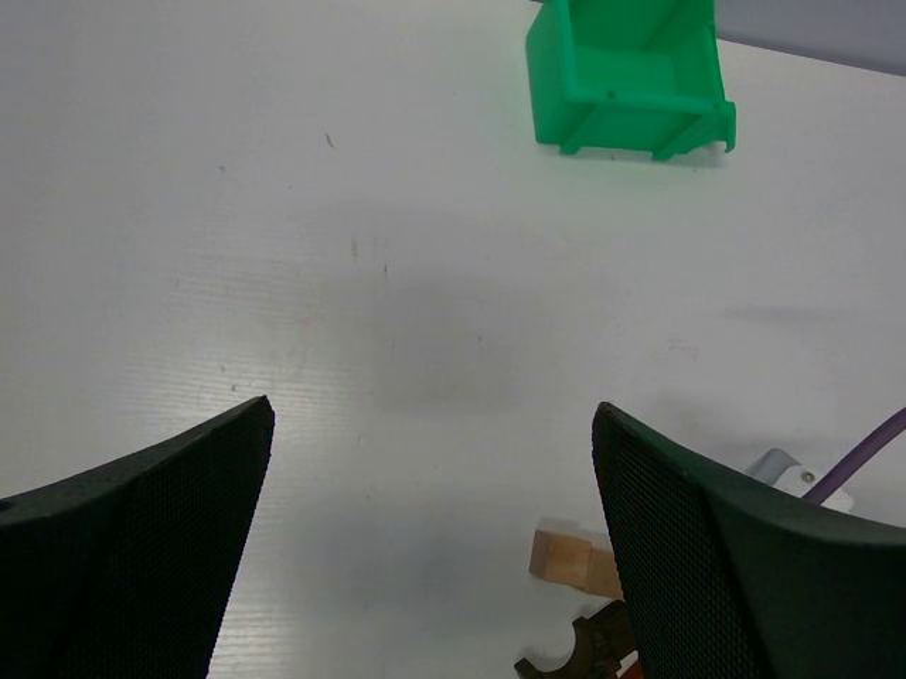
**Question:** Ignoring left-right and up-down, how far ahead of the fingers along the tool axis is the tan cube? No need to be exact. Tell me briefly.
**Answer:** Approximately 45 millimetres.

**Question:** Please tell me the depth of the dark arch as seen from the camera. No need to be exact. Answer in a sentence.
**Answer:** The camera is 363 millimetres from the dark arch.

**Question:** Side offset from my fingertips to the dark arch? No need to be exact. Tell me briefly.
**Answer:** 98 millimetres right to line up with the dark arch.

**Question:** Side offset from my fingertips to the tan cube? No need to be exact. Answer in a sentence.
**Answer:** It's 82 millimetres right.

